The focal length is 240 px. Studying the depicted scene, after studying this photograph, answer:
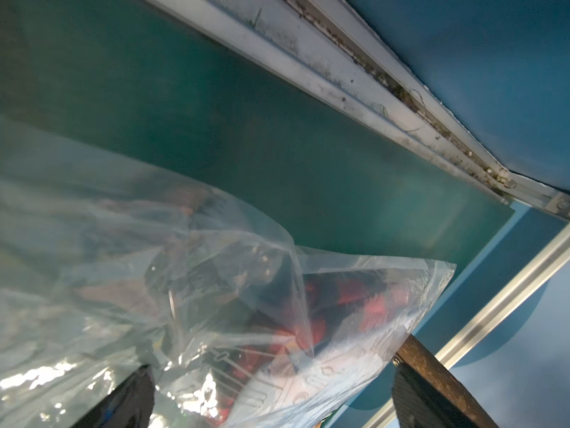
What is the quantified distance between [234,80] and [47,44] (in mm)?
55

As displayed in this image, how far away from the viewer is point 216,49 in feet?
0.284

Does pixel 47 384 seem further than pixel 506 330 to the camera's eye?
No

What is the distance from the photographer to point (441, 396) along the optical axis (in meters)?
0.073

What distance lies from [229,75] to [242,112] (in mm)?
14

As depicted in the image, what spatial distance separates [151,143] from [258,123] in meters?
0.045

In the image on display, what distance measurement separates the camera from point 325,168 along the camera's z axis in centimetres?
14.5

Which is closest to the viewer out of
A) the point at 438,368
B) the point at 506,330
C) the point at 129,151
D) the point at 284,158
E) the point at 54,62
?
the point at 54,62

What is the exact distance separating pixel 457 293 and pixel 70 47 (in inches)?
22.96

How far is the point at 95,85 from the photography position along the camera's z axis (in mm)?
74

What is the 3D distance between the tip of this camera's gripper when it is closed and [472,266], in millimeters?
500

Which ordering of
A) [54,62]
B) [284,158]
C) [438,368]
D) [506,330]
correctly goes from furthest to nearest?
1. [506,330]
2. [438,368]
3. [284,158]
4. [54,62]

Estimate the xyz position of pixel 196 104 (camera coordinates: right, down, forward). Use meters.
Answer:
(-0.034, -0.039, 0.092)

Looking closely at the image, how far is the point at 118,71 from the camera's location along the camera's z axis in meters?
0.075

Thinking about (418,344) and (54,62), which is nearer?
(54,62)

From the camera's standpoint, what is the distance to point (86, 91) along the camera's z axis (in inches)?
2.89

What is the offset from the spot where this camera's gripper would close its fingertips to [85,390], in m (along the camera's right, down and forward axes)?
(-0.093, 0.026, 0.015)

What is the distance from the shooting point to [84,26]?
0.219 feet

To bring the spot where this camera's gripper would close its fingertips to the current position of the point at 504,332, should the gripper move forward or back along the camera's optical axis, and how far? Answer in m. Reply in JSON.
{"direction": "forward", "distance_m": 0.348}

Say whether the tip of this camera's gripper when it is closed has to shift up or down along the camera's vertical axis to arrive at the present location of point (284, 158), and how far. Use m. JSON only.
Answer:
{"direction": "up", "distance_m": 0.080}

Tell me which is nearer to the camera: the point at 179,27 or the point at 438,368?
the point at 179,27

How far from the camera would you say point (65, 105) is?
0.073 m

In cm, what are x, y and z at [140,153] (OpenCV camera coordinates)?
(-5.5, -2.2, 9.0)

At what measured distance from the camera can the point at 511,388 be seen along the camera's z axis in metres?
0.429

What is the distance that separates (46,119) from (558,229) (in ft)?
1.844

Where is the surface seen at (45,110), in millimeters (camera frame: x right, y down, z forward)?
(-73, -29, 71)
